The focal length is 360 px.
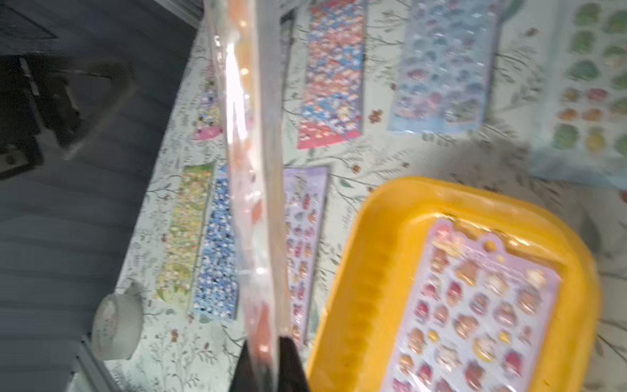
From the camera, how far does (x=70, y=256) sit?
2.287ft

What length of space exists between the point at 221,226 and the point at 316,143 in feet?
0.66

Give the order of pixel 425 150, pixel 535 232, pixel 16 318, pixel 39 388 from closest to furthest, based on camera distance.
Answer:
pixel 535 232 → pixel 425 150 → pixel 16 318 → pixel 39 388

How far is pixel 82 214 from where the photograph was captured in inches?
27.69

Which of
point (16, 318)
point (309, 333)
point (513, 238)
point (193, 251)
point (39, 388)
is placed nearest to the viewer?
point (513, 238)

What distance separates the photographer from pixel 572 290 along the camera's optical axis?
0.891 feet

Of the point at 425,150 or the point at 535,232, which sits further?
the point at 425,150

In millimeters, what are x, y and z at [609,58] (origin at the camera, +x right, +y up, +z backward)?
(226, 100, -294)

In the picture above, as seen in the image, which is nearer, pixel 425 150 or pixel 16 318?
pixel 425 150

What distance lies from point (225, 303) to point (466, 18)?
436mm

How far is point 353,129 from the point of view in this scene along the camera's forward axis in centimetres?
43.1

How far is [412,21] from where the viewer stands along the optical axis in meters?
0.41

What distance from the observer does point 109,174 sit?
2.394ft

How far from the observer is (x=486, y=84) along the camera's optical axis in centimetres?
34.7

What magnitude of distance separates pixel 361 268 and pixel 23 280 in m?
0.68

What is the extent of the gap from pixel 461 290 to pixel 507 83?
0.579ft

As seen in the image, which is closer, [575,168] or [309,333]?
[575,168]

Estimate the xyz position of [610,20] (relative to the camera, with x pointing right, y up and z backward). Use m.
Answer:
(0.234, 0.131, -0.299)

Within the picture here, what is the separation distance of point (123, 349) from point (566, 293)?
61.8 centimetres

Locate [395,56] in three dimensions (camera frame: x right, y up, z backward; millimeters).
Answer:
(94, 154, -419)

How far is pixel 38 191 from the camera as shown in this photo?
636mm

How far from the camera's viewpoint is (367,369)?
13.89 inches

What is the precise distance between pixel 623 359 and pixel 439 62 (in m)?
0.26
